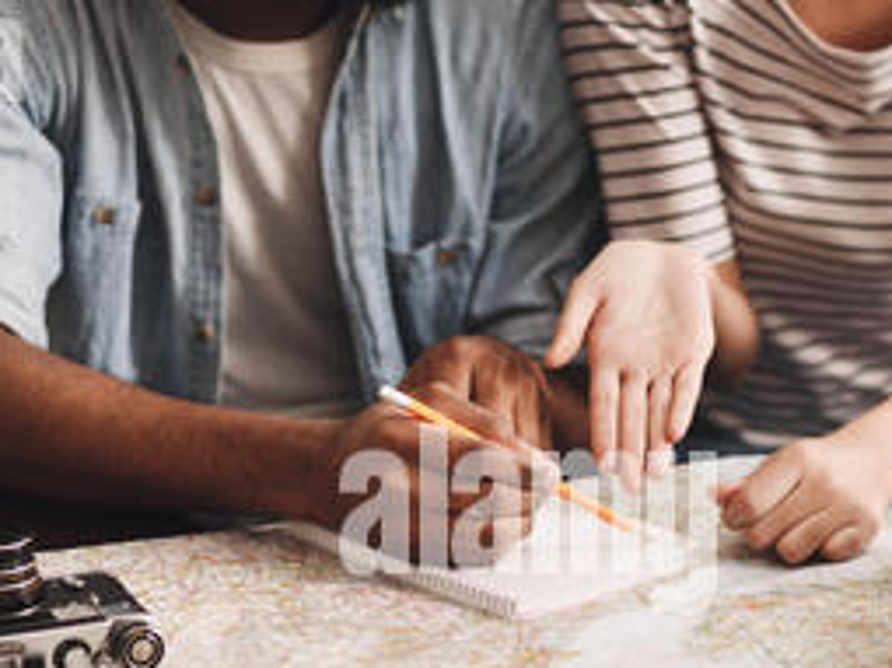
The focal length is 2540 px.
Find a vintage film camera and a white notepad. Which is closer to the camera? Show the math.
Vintage film camera: pixel (12, 627), depth ≈ 120.9 cm
White notepad: pixel (533, 564), depth ≈ 135.4 cm
Comparison: 120.9 < 135.4
Closer to the camera: vintage film camera
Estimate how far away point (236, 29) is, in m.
1.701
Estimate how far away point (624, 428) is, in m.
1.456
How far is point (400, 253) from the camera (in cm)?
177.2
